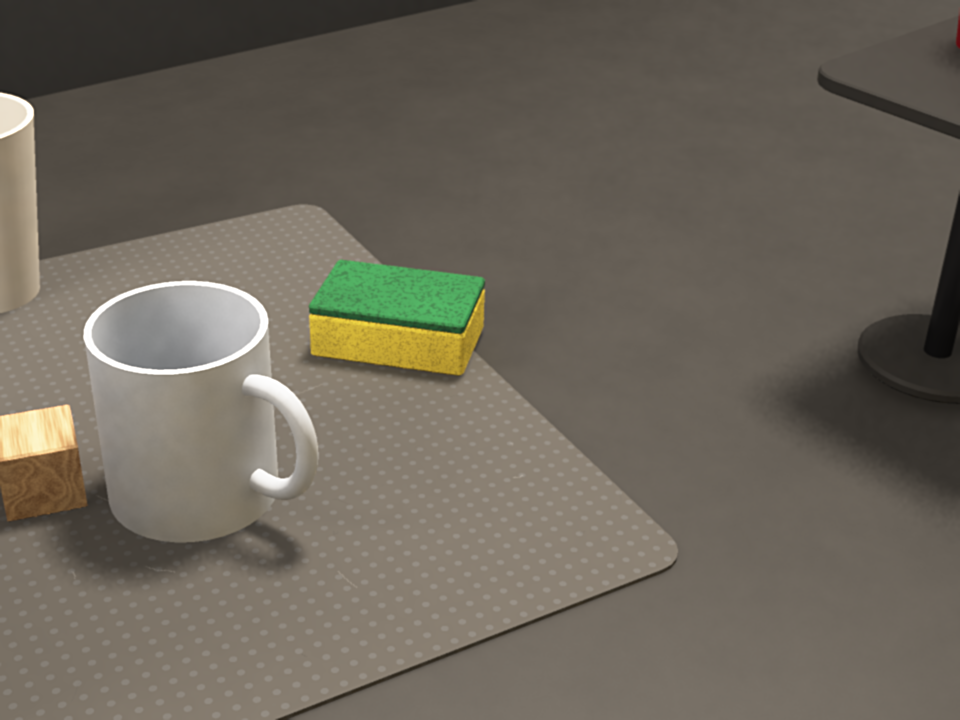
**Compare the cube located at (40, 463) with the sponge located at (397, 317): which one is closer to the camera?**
the cube

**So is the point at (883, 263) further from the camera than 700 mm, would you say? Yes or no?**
yes

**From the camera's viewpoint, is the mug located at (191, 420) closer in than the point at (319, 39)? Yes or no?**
yes

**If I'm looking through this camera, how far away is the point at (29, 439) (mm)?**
661 mm

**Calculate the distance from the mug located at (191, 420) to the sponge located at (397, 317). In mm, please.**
180 mm

